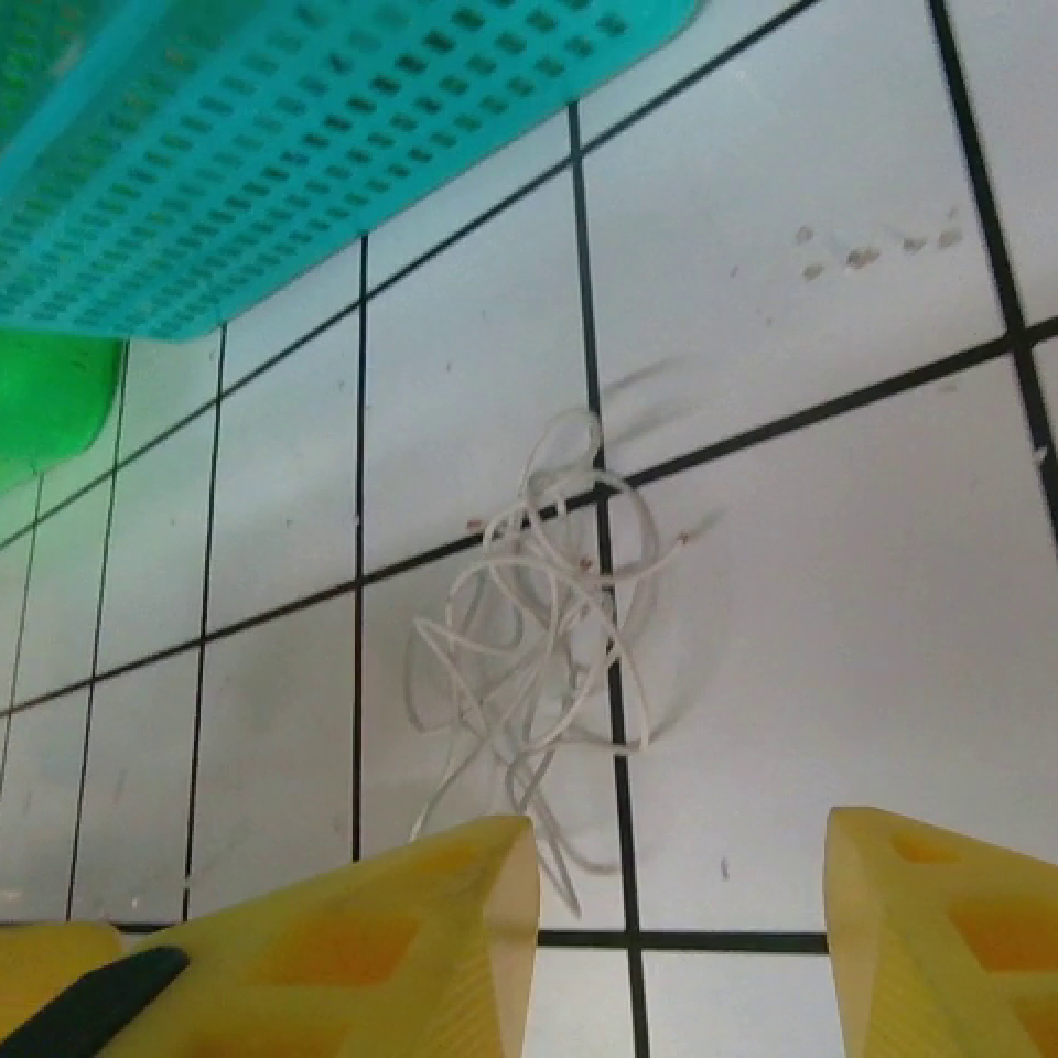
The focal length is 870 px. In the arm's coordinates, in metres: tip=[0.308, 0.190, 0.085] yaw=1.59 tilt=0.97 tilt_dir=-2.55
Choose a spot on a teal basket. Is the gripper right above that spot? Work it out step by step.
Teal basket: at (166, 155)
Spot straight below the gripper: (942, 835)
Gap right in the picture ≈ -0.160 m
Gap up in the picture ≈ 0.174 m
Picture right, in the arm's axes = (cos(yaw), sin(yaw)) = (cos(1.59), sin(1.59)) = (-0.019, 1.000)
Picture up, in the arm's axes = (-sin(yaw), cos(yaw)) = (-1.000, -0.019)
Move = gap right × picture right + gap up × picture up = -0.160 × (-0.019, 1.000) + 0.174 × (-1.000, -0.019) = (-0.171, -0.163) m
Target = tip + move = (0.308, 0.190) + (-0.171, -0.163) = (0.137, 0.027) m
Length of the move = √((-0.171)² + (-0.163)²) = 0.236 m
Lined up (within 0.02 m)? 0.236 ≥ 0.02, so no
